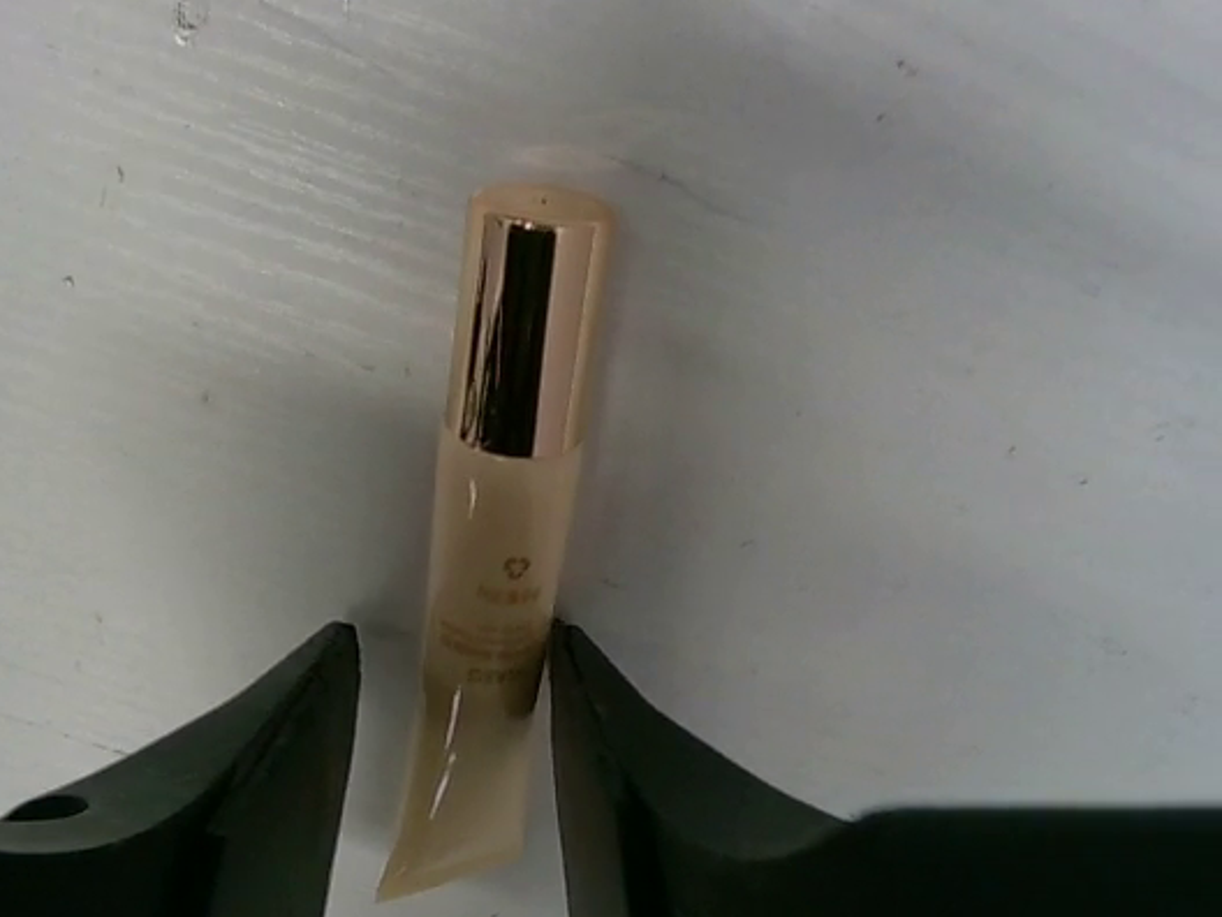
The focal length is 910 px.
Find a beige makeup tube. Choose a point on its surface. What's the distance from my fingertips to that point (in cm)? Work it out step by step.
Where the fingertips would meet: pixel (452, 645), depth ≈ 14.9 cm
Beige makeup tube: pixel (533, 239), depth ≈ 10.3 cm
Ahead = object depth − fingertip depth = 10.3 − 14.9 = -4.6 cm
Right of the fingertips ≈ 1.1 cm
Down from the fingertips ≈ -5.1 cm
Total distance = √(ahead² + right² + down²) = √((-4.6)² + 1.1² + (-5.1)²) = 7.0 cm
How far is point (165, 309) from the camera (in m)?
0.125
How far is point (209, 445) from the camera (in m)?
0.136
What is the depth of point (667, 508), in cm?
13.3
